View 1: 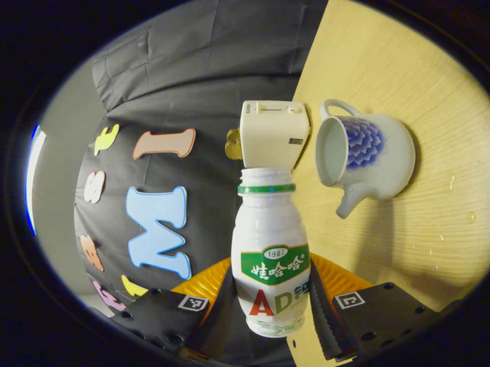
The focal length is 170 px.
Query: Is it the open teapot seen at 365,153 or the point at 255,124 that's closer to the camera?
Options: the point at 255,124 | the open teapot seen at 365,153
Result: the open teapot seen at 365,153
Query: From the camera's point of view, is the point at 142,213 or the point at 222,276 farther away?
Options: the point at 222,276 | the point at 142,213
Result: the point at 142,213
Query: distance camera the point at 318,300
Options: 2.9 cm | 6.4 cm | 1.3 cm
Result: 6.4 cm
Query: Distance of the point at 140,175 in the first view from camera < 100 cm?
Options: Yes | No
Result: Yes
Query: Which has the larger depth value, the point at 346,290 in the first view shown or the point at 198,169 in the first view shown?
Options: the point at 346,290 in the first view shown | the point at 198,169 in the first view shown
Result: the point at 198,169 in the first view shown
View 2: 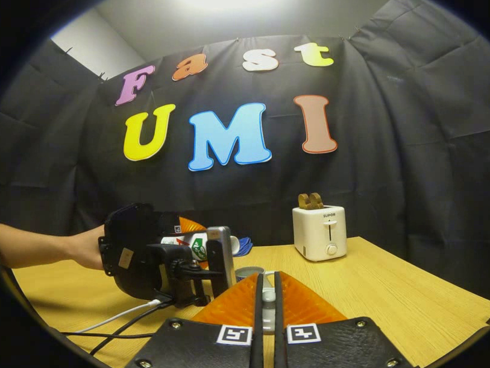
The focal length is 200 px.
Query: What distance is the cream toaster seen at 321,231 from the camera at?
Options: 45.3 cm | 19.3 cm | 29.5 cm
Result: 45.3 cm
